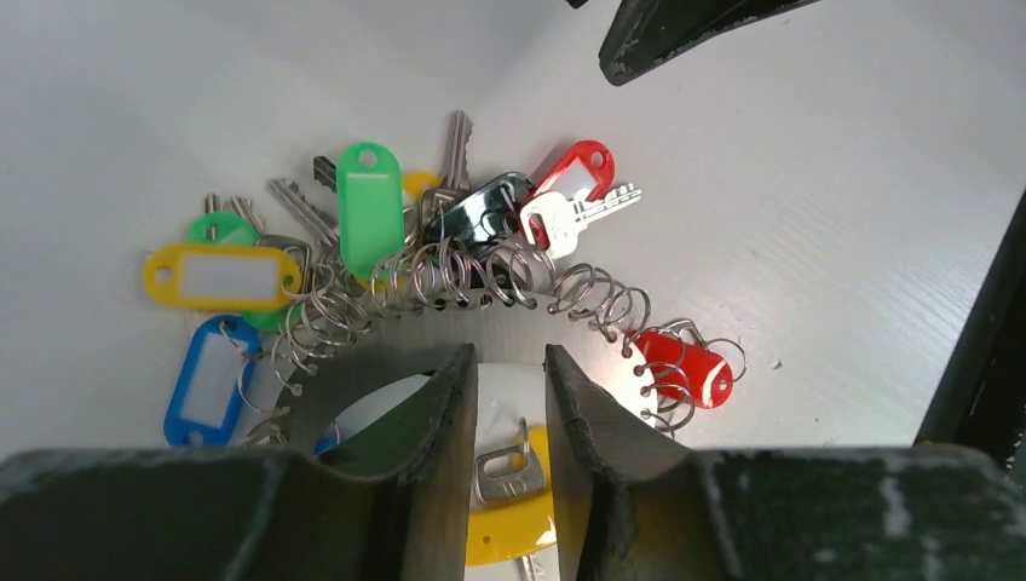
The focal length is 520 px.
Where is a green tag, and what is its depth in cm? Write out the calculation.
Position in the image: (368, 176)
Endpoints: (339, 212), (402, 208)
Size in pixels = sqrt((402 - 339)^2 + (212 - 208)^2) = 63 px
Actual size ≈ 2.1 cm
Distance = focal length * actual size / size in pixels = 520 * 2.1 / 63 = 17.3 cm
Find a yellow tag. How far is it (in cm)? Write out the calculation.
Position in the image: (208, 277)
Endpoints: (143, 274), (300, 280)
Size in pixels = sqrt((300 - 143)^2 + (280 - 274)^2) = 157 px
Actual size ≈ 5.0 cm
Distance = focal length * actual size / size in pixels = 520 * 5.0 / 157 = 16.6 cm
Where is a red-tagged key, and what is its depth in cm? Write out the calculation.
Position in the image: (707, 369)
Endpoints: (638, 337), (730, 393)
Size in pixels = sqrt((730 - 638)^2 + (393 - 337)^2) = 108 px
Actual size ≈ 4.2 cm
Distance = focal length * actual size / size in pixels = 520 * 4.2 / 108 = 20.2 cm
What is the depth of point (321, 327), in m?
0.177
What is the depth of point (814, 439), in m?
0.212
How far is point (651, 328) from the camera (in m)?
0.203
